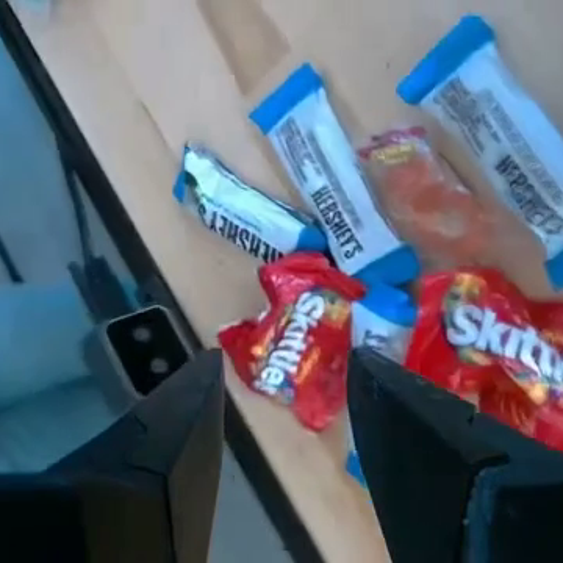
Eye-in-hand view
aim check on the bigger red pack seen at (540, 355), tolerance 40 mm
No
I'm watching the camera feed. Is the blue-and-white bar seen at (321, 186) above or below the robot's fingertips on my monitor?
Above
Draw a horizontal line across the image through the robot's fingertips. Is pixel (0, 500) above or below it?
Below
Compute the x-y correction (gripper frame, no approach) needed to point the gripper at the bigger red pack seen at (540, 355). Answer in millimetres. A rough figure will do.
right: 87; down: 26
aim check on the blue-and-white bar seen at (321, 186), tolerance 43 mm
Yes
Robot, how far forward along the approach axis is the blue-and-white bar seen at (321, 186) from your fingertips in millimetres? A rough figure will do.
116
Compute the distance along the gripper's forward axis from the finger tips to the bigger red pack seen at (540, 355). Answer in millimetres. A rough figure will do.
52
